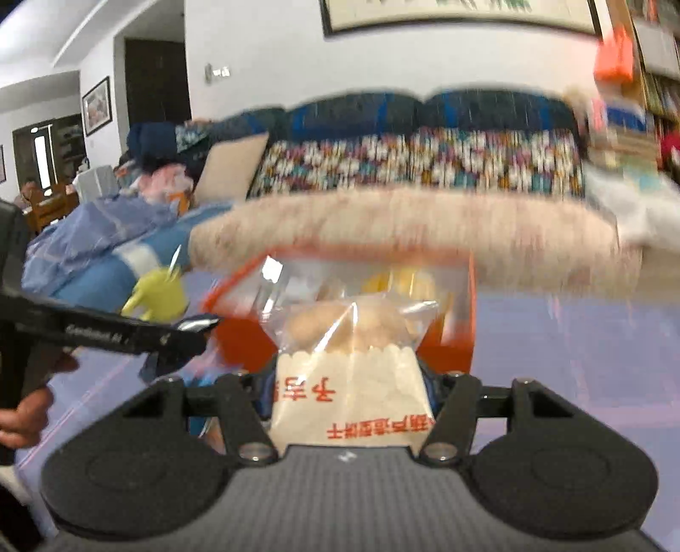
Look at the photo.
the point at (x=128, y=86) distance from lens - 2.24 m
distant one of the point at (x=399, y=134), the point at (x=156, y=60) - The point at (x=156, y=60)
the point at (x=399, y=134) ↔ the point at (x=444, y=59) distance - 0.55 m
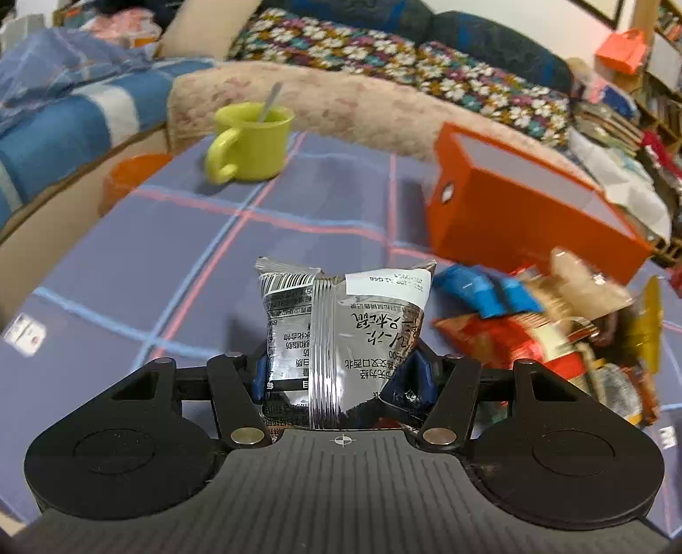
the point at (x=243, y=52) distance from lens - 1.03 m
distant one of the point at (x=81, y=160), the point at (x=524, y=52) - The point at (x=524, y=52)
the point at (x=621, y=318) ↔ the point at (x=524, y=52) distance - 1.52 m
